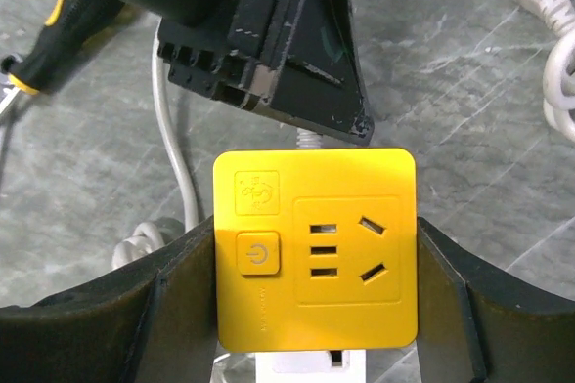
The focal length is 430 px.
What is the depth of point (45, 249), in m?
0.258
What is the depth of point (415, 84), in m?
0.240
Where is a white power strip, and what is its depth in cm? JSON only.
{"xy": [304, 378], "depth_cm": 20.6}
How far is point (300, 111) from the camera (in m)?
0.178
